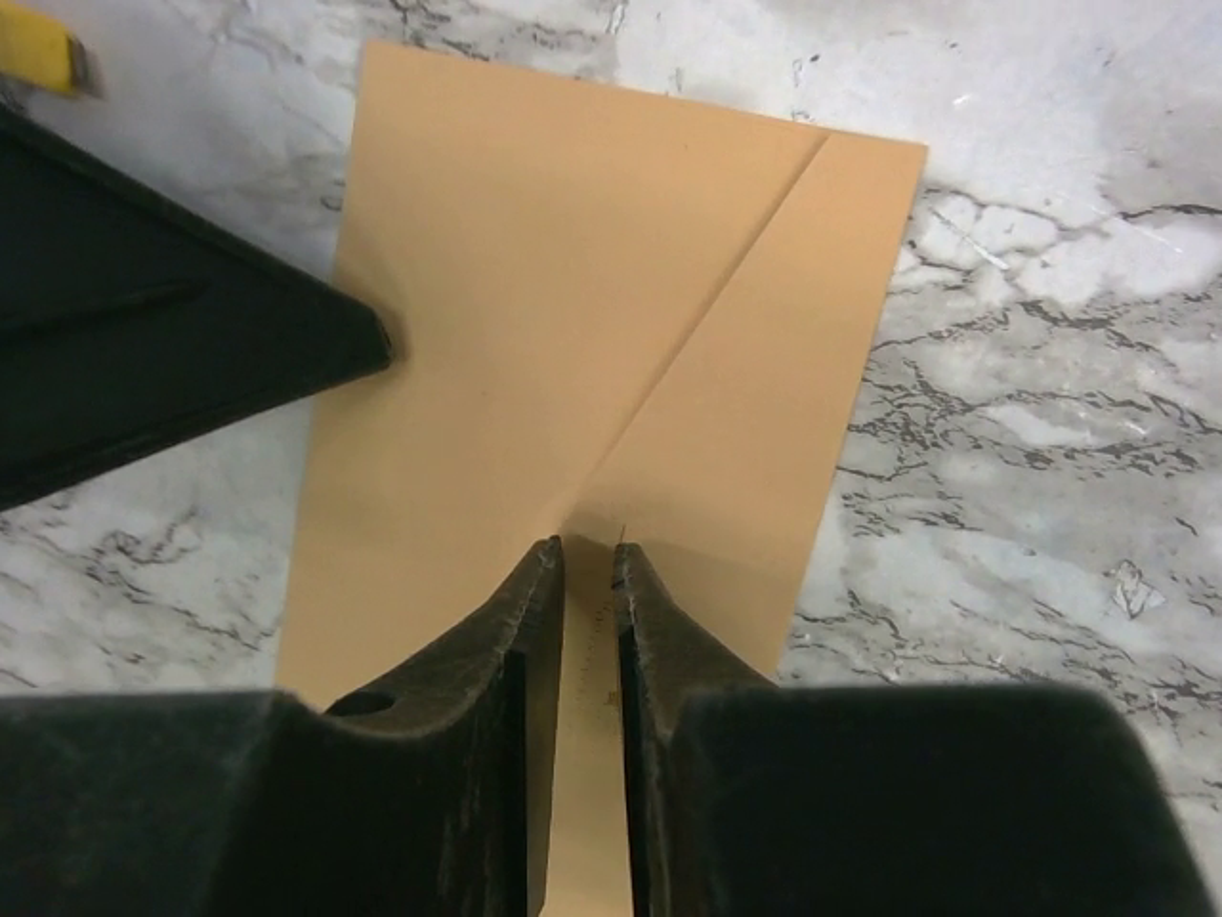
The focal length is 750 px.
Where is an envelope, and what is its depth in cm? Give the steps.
Location: (625, 285)
Edges: (311, 448), (810, 543)
Size in pixels = sqrt((810 - 311)^2 + (543 - 448)^2) = 508 px
Real size: about 10.8 cm
Depth = focal length * real size / size in pixels = 750 * 10.8 / 508 = 15.9 cm
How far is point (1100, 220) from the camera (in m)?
0.13
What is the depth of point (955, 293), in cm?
14.0
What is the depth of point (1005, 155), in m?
0.14
